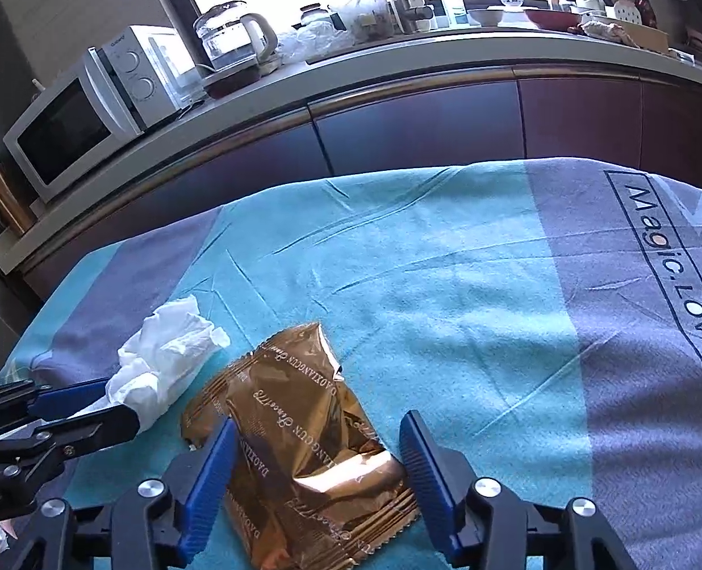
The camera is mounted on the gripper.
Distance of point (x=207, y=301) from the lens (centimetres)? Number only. 22
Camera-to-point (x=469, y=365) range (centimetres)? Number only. 13
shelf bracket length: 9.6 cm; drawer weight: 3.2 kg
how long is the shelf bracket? the shelf bracket is 9.6 cm long.
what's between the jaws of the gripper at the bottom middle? a shiny brown foil packet is between its jaws.
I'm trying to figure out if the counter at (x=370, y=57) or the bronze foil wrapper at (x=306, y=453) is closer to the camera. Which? bronze foil wrapper
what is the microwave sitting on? on the counter
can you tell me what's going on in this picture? robot grippers reach over a blue and purple striped cloth with a shiny brown packet and a crumpled white tissue on it, with a microwave and a glass jug on a counter behind.
